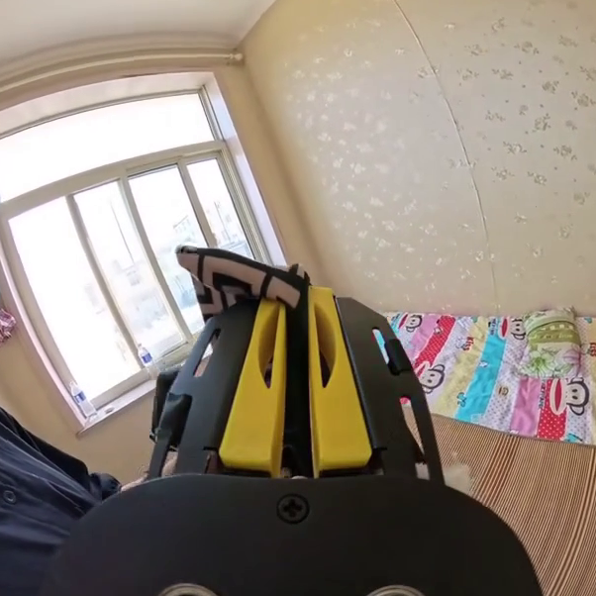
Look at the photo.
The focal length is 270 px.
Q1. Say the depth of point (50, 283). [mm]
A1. Roughly 1242 millimetres.

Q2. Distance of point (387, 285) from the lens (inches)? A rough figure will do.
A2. It's roughly 72 inches from the lens.

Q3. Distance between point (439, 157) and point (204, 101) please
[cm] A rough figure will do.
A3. Close to 185 centimetres.

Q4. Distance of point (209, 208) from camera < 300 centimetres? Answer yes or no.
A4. yes

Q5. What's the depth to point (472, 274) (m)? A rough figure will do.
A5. The depth is 1.35 metres.

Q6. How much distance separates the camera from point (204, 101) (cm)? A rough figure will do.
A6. Close to 183 centimetres.

